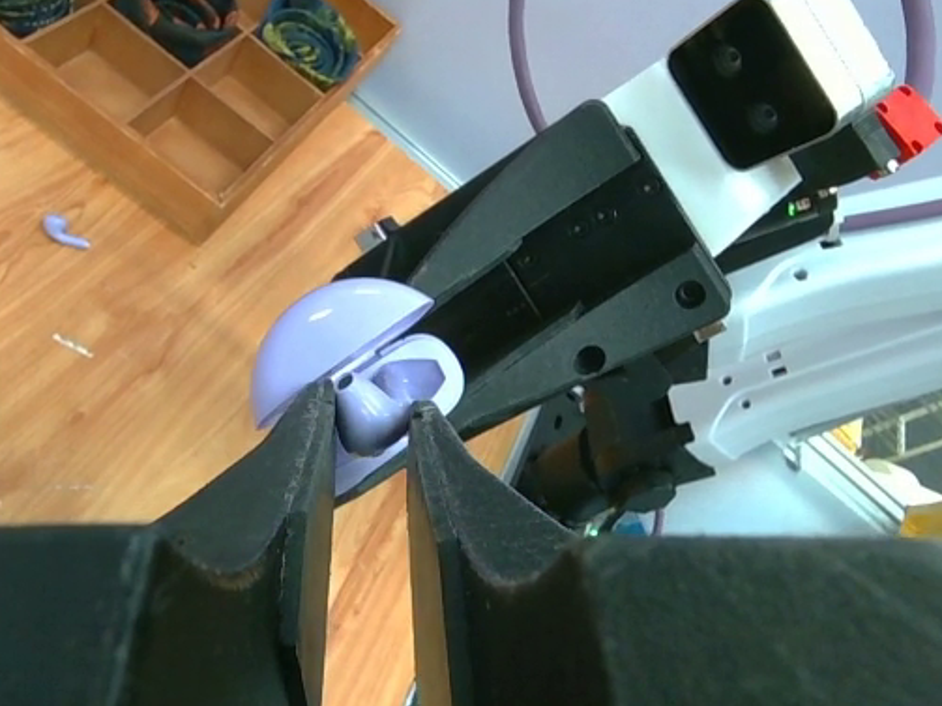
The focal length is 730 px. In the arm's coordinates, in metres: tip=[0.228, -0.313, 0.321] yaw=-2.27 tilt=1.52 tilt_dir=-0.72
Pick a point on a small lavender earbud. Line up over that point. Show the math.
Small lavender earbud: at (55, 225)
Where the gripper would land: (369, 406)
Offset right in the picture: about -0.093 m
Offset up in the picture: about 0.256 m
Picture right, in the arm's axes = (cos(yaw), sin(yaw)) = (cos(-2.27), sin(-2.27)) = (-0.644, -0.765)
Picture up, in the arm's axes = (-sin(yaw), cos(yaw)) = (0.765, -0.644)
Move = offset right * picture right + offset up * picture up = -0.093 * (-0.644, -0.765) + 0.256 * (0.765, -0.644) = (0.256, -0.094) m
New position = tip + move = (0.228, -0.313) + (0.256, -0.094) = (0.484, -0.407) m
Length of the move = sqrt(0.256^2 + (-0.094)^2) = 0.273 m
Lined up before the move (within 0.02 m)? 0.273 >= 0.02, so no
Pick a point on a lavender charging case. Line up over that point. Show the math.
Lavender charging case: at (343, 336)
Where the gripper would land: (369, 406)
Offset right in the picture: about -0.009 m
Offset up in the picture: about 0.012 m
Picture right, in the arm's axes = (cos(yaw), sin(yaw)) = (cos(-2.27), sin(-2.27)) = (-0.644, -0.765)
Picture up, in the arm's axes = (-sin(yaw), cos(yaw)) = (0.765, -0.644)
Move = offset right * picture right + offset up * picture up = -0.009 * (-0.644, -0.765) + 0.012 * (0.765, -0.644) = (0.015, -0.001) m
New position = tip + move = (0.228, -0.313) + (0.015, -0.001) = (0.243, -0.314) m
Length of the move = sqrt(0.015^2 + (-0.001)^2) = 0.015 m
Lined up before the move (within 0.02 m)? 0.015 < 0.02, so yes
